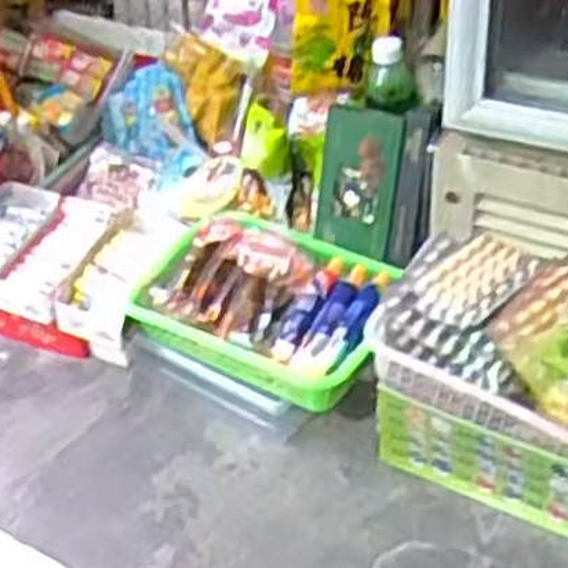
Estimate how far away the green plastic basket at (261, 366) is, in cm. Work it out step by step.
Opposite edges: (143, 273), (368, 359)
Real span ~ 26.5 cm
Span in pixels = sqrt((368 - 143)**2 + (359 - 273)**2) = 241 px
Focal length ~ 1070 px
Distance from the camera = focal length * real span / span in pixels = 1070 * 26.5 / 241 = 117.7 cm
